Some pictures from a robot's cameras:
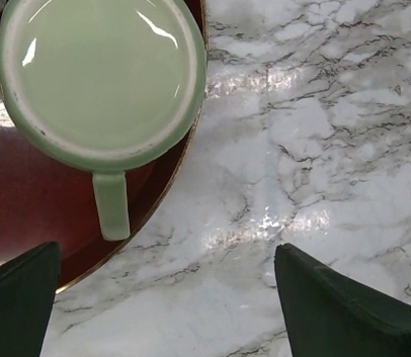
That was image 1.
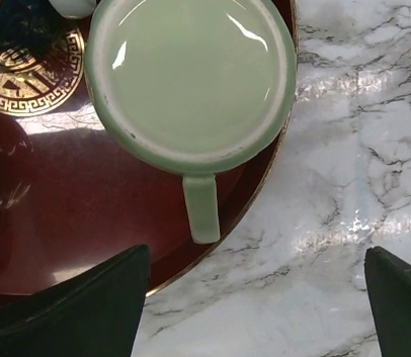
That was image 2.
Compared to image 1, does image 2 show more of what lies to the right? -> no
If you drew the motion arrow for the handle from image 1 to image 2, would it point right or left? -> right
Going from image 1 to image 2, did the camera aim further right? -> no
